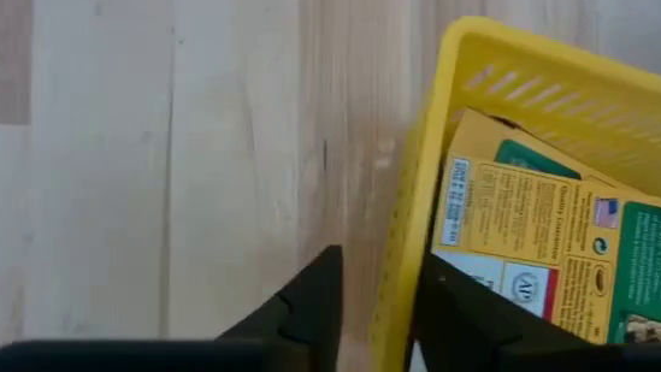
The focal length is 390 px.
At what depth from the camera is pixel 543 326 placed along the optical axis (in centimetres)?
6.2

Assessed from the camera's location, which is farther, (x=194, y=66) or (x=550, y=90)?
(x=194, y=66)

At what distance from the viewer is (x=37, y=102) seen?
0.425 ft

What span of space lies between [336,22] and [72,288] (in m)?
0.131

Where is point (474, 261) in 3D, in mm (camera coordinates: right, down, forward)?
(42, 22, 112)

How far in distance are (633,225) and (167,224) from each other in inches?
6.10

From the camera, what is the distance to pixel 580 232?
12.0 cm

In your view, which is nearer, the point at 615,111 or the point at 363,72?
the point at 615,111

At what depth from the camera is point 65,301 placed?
0.418 ft

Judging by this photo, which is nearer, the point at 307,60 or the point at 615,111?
the point at 615,111

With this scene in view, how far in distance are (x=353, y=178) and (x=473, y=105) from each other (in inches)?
1.97

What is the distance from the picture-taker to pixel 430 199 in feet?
0.295

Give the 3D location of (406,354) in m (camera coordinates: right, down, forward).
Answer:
(0.019, 0.042, 0.096)

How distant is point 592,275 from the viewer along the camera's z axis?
0.394 feet

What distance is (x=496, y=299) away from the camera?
7.2 centimetres

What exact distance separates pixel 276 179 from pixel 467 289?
0.084 metres

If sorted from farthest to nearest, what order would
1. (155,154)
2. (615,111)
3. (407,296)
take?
(155,154)
(615,111)
(407,296)

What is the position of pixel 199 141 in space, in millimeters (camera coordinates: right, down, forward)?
(-46, -16, 138)

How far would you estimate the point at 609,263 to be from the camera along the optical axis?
4.78 inches

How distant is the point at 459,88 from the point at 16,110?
140 mm

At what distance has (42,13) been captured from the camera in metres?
0.131

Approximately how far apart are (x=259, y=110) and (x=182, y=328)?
80 millimetres

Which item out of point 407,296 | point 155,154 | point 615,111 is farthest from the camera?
point 155,154
